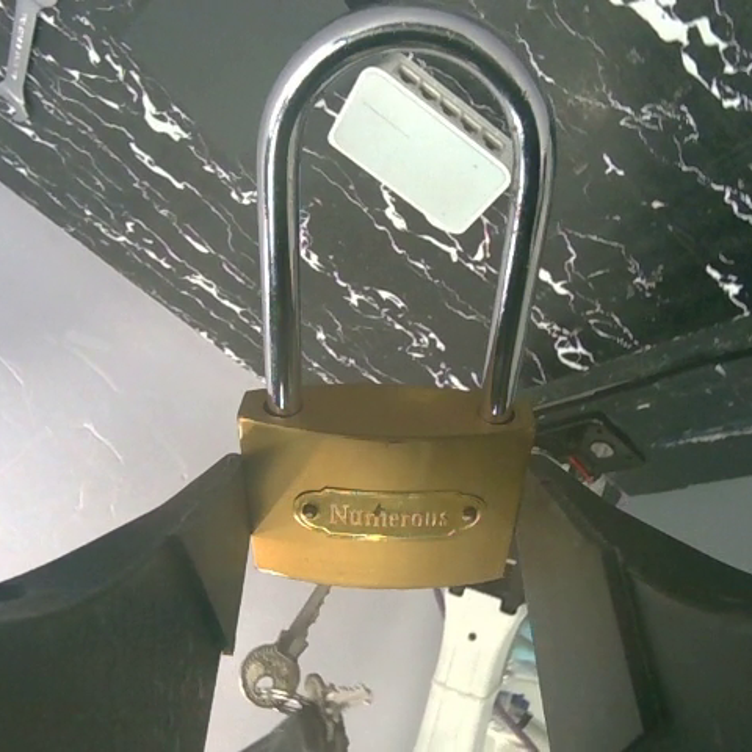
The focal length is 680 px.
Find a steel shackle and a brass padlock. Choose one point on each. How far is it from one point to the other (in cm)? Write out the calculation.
Steel shackle: pixel (370, 32), depth ≈ 9.8 cm
Brass padlock: pixel (384, 466), depth ≈ 12.9 cm
Gap across the image ≈ 6.7 cm
Depth gap = 12.9 - 9.8 = 3.1 cm
Straight-line distance = sqrt(gap across the image^2 + depth gap^2) = sqrt(6.7^2 + 3.1^2) = 7.4 cm
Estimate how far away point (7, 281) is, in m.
0.72
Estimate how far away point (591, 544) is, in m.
0.09
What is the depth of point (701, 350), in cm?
46.3
